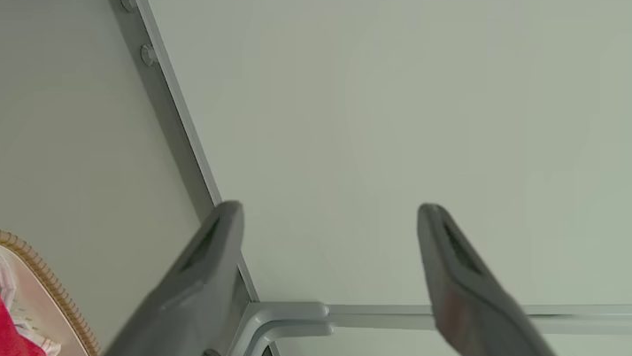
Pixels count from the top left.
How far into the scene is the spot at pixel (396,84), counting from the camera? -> Approx. 0.647 m.
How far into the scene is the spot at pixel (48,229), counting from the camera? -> Approx. 0.549 m.
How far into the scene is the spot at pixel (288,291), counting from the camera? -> Approx. 0.935 m.
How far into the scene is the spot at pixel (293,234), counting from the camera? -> Approx. 0.841 m.
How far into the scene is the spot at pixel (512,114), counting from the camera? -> Approx. 0.632 m.
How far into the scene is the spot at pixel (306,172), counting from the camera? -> Approx. 0.761 m.
